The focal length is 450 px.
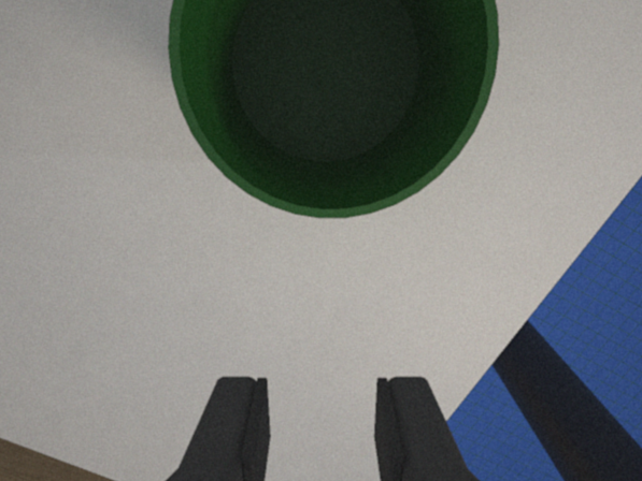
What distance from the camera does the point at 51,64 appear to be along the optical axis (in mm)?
203

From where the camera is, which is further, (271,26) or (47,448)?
(47,448)

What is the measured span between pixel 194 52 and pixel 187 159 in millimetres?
89

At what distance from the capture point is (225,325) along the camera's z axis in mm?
251

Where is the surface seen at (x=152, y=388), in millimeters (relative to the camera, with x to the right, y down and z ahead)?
(-101, 88, 265)

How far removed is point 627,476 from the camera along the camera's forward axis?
1.447 ft

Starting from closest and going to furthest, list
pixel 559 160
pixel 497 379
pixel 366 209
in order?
pixel 366 209 < pixel 559 160 < pixel 497 379

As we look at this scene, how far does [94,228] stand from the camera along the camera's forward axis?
0.230 metres

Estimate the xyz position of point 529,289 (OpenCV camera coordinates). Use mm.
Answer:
(114, 27, 246)

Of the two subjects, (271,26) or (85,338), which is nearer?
(271,26)

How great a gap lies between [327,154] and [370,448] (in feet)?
0.616

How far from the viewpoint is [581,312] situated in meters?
1.215

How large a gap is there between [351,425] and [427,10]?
229 mm

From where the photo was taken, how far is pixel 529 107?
21.3cm

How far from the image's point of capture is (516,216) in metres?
0.232

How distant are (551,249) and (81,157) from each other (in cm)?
24.5

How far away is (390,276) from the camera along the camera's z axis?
24.2cm
